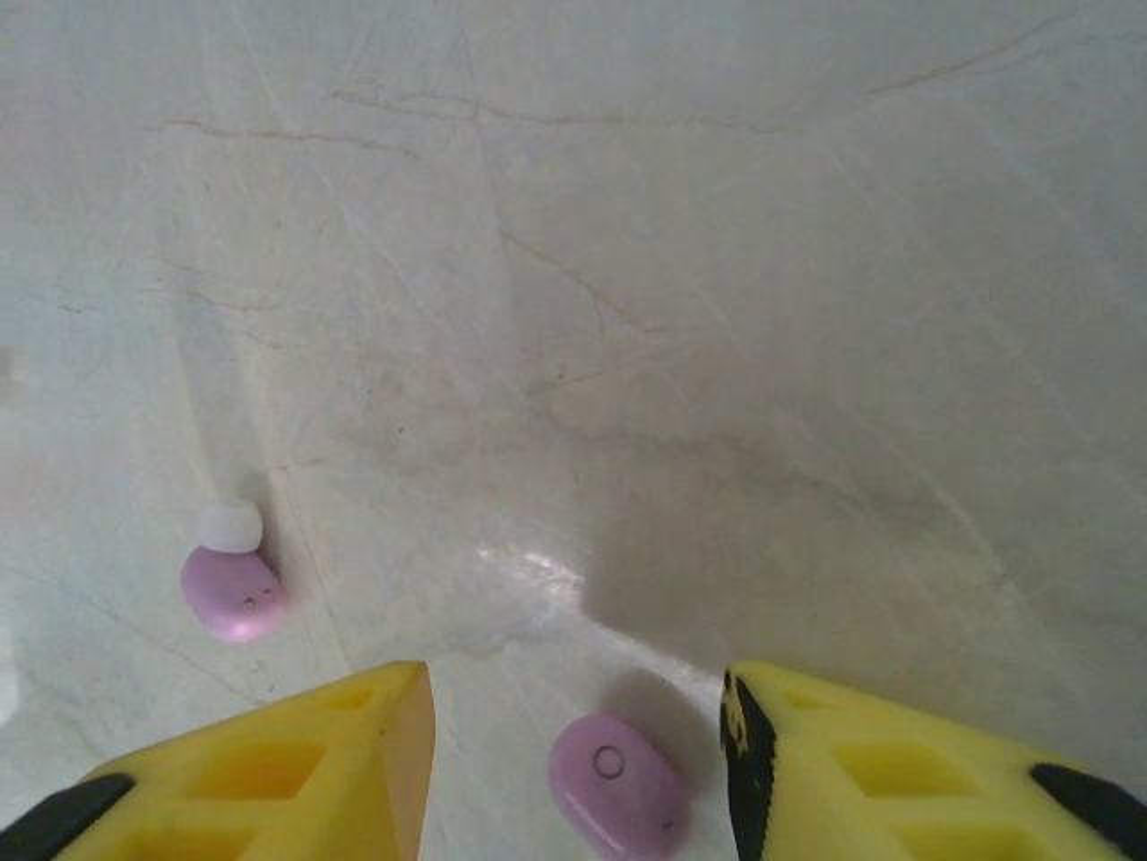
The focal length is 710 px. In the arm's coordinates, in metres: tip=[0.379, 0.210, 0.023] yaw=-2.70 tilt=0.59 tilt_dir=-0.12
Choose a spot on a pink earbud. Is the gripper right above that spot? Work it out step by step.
Pink earbud: pixel (619, 786)
Going straight down, the gripper lands at: (616, 660)
Error right in the image: about 0.004 m
Error up in the image: about -0.014 m
Image right, in the arm's axes = (cos(yaw), sin(yaw)) = (cos(-2.70), sin(-2.70)) = (-0.904, -0.427)
Image up, in the arm's axes = (-sin(yaw), cos(yaw)) = (0.427, -0.904)
Move = error right * image right + error up * image up = 0.004 * (-0.904, -0.427) + (-0.014) * (0.427, -0.904) = (-0.010, 0.011) m
New position = tip + move = (0.379, 0.210) + (-0.010, 0.011) = (0.369, 0.221) m
Distance to move = sqrt((-0.010)^2 + 0.011^2) = 0.015 m
Lined up (within 0.02 m)? 0.015 < 0.02, so yes
